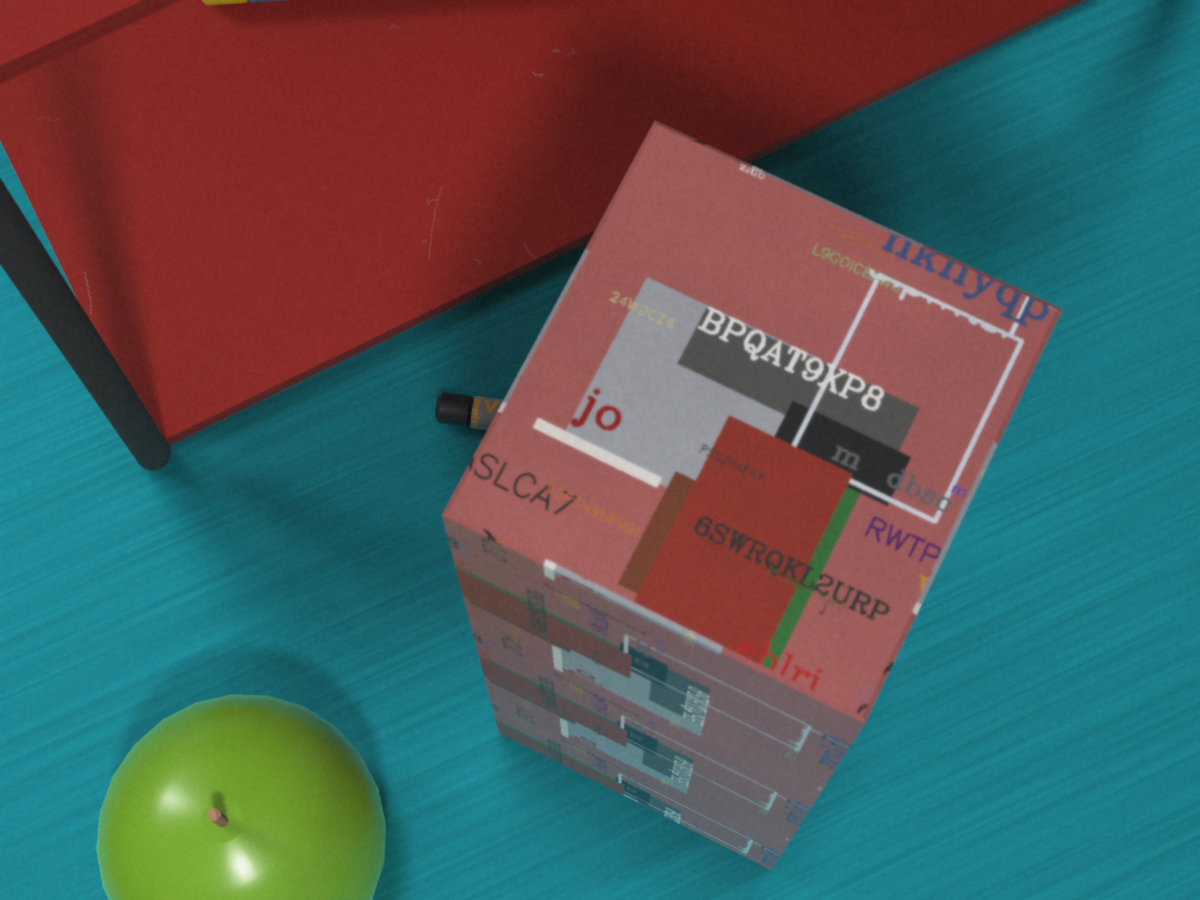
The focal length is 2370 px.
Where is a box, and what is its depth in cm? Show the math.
Pixel: (729, 487)
Edge pixels: (511, 386), (925, 593)
Apparent size = sqrt((925 - 511)**2 + (593 - 386)**2) = 463 px
Actual size ~ 6.8 cm
Depth = focal length * actual size / apparent size = 2370 * 6.8 / 463 = 34.8 cm
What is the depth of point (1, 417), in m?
0.558
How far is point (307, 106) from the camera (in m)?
0.574
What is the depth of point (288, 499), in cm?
55.2
